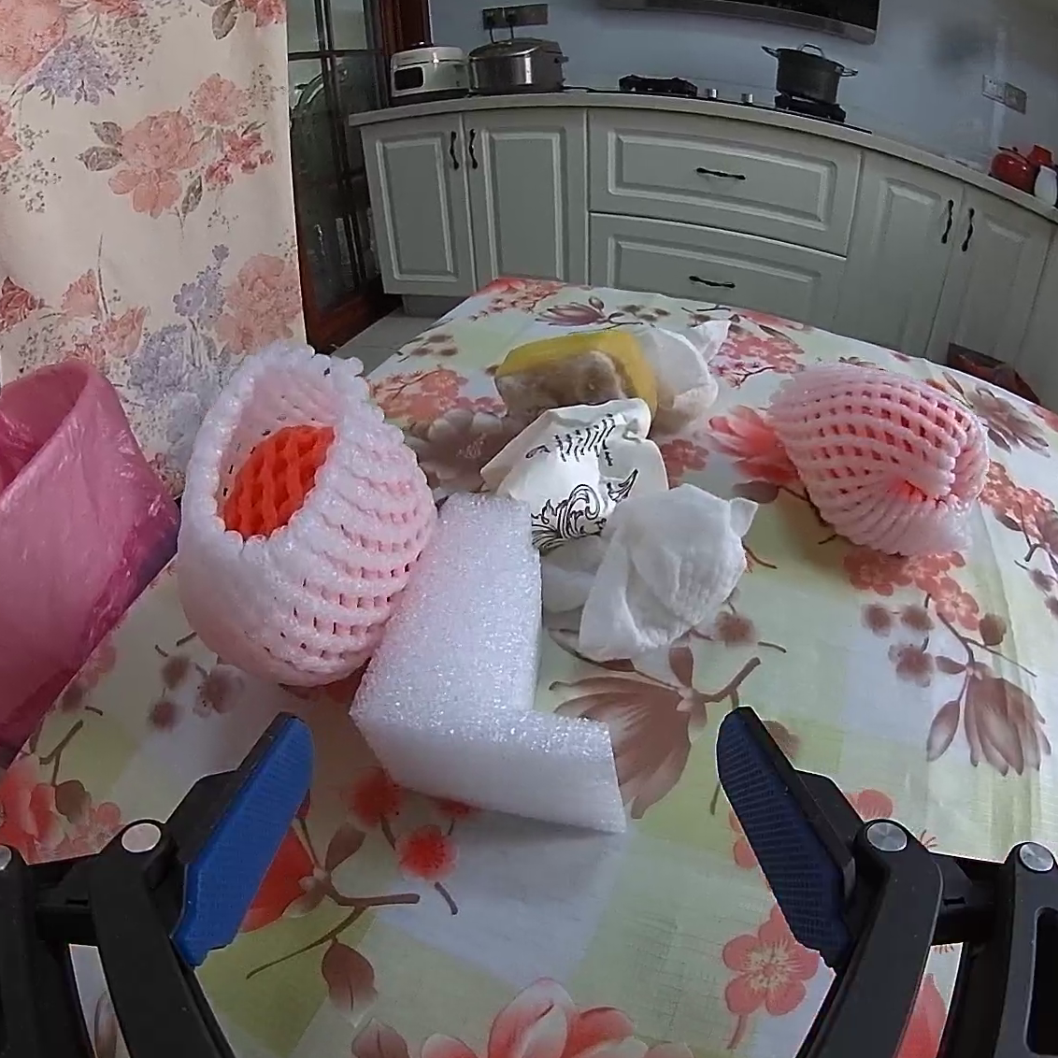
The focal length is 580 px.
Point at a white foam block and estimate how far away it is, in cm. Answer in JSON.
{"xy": [443, 708], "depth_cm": 13.0}
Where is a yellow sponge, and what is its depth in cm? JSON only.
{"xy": [583, 366], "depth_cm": 22.8}
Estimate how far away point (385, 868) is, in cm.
15.0
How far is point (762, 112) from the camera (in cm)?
99.4
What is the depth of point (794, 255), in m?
1.25
